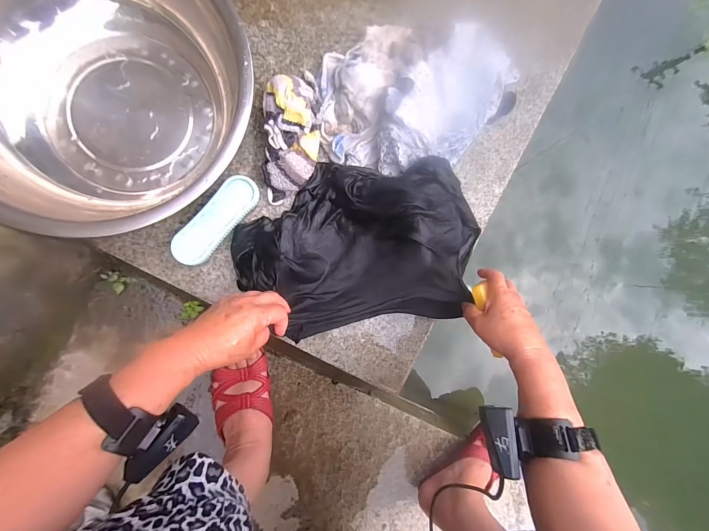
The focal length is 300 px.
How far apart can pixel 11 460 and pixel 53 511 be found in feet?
0.161

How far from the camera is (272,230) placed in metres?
0.452

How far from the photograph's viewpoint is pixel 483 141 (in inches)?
21.09

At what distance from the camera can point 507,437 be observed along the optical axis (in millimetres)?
324

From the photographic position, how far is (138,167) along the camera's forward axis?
0.454m

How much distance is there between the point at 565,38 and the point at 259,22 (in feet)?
1.813

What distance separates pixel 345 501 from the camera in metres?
0.579

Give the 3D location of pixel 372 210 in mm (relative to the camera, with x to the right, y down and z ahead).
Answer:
(28, -85, 461)

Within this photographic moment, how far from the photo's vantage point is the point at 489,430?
1.094ft

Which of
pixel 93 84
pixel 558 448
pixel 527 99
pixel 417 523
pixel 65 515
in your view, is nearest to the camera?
pixel 65 515

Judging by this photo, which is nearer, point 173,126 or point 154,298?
point 173,126

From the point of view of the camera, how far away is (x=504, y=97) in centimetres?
51.7

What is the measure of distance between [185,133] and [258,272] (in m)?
0.249

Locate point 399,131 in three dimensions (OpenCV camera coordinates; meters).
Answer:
(0.066, -0.197, 0.440)

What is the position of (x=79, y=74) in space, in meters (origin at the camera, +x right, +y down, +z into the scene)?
(-0.409, -0.284, 0.445)

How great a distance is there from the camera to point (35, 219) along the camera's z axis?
0.332m

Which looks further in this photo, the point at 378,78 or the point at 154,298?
the point at 154,298

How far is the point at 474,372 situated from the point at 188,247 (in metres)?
1.252

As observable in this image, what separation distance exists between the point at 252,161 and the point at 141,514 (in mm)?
438

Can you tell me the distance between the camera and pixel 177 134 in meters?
0.461

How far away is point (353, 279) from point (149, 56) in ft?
1.520

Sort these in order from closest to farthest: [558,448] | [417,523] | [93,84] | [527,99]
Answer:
1. [558,448]
2. [93,84]
3. [527,99]
4. [417,523]
